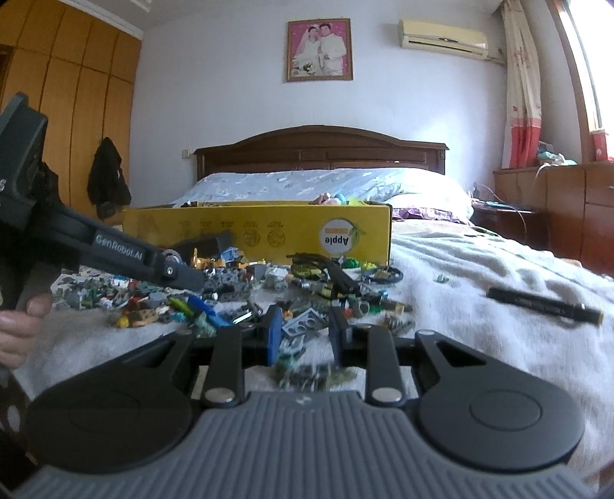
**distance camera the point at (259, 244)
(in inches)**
17.7in

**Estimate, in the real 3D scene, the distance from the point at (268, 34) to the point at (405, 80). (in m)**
1.317m

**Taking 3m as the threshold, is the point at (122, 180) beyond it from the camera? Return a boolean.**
false

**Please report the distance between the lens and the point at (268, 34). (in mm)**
2115mm

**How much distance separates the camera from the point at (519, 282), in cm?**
29.8cm

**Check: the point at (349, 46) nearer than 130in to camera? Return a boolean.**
true

